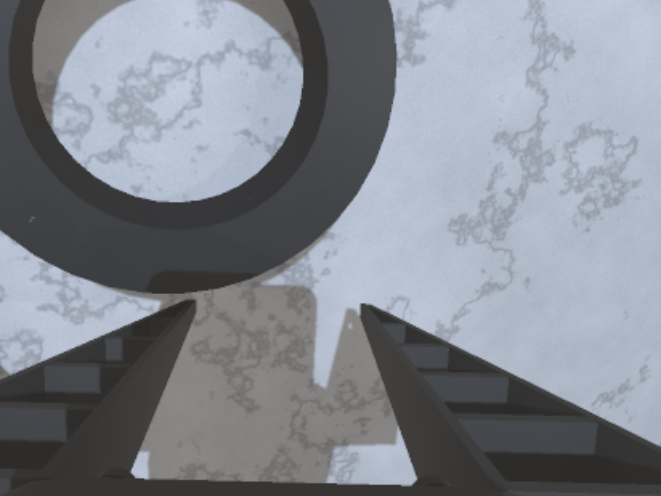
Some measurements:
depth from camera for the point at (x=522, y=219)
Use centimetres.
19.8 cm
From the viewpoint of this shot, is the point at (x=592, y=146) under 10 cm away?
No
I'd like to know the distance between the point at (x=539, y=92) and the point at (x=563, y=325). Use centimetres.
10.4 cm
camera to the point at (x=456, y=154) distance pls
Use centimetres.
17.7 cm
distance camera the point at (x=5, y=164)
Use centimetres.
11.0 cm
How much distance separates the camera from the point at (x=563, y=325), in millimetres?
228 mm
